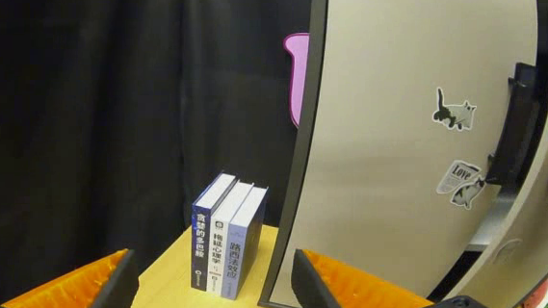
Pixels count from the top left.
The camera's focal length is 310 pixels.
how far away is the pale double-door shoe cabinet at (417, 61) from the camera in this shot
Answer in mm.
Approximately 287 millimeters

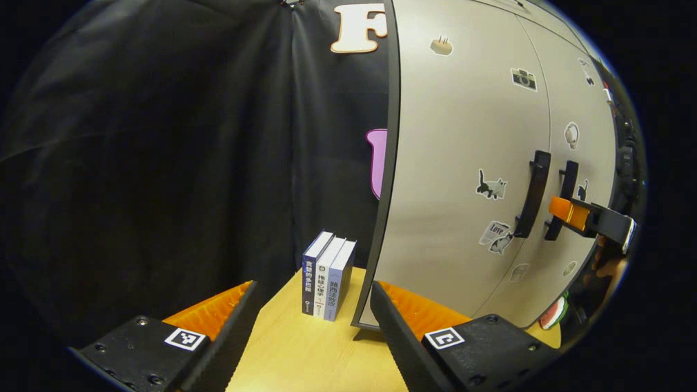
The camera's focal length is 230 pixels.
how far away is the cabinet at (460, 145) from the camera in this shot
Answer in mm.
Approximately 284 millimeters

